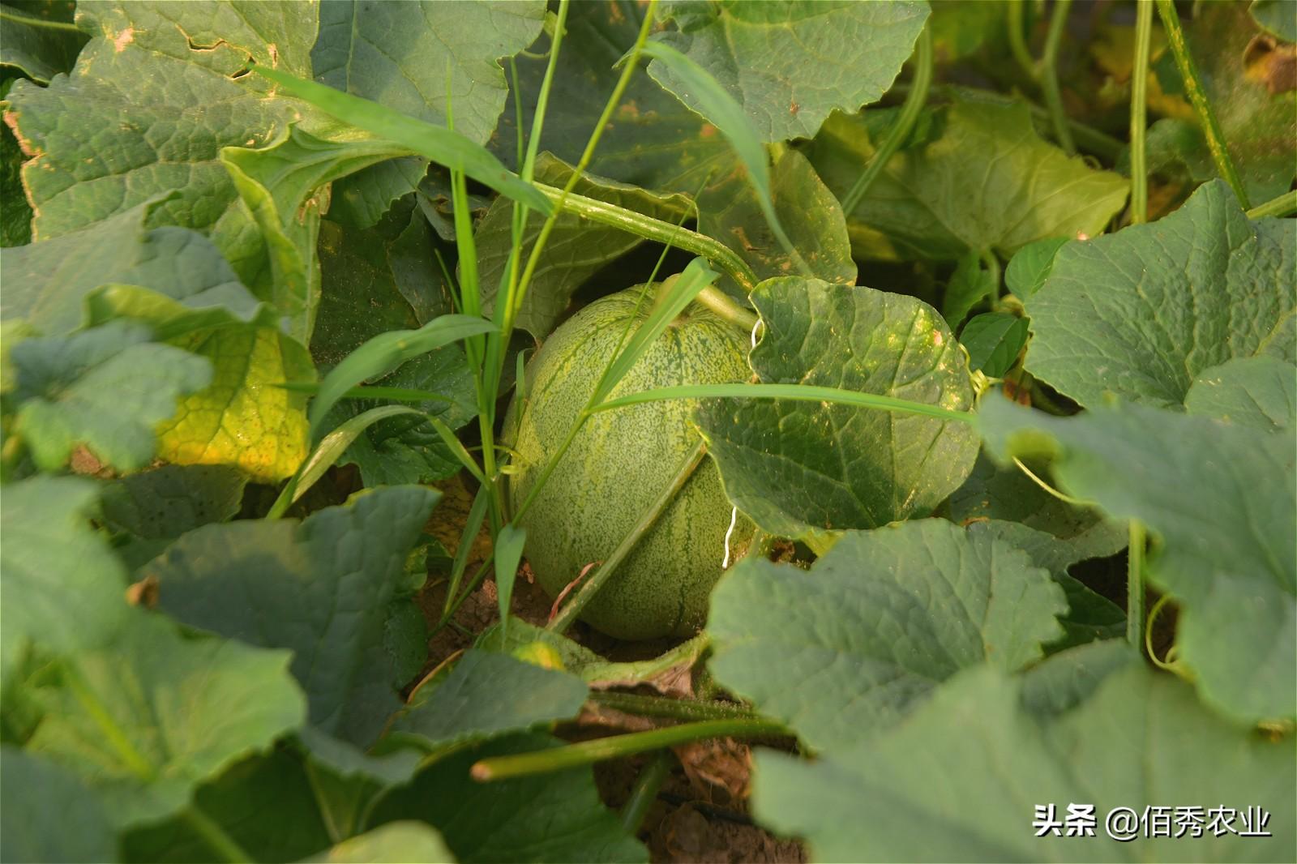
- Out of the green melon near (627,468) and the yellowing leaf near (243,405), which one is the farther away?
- The green melon sits farther back.
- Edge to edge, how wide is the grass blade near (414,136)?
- 1.1 centimetres, roughly.
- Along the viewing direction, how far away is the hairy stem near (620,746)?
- The depth is 59.5 centimetres.
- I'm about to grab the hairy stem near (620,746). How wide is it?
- Somewhere near 0.7 centimetres.
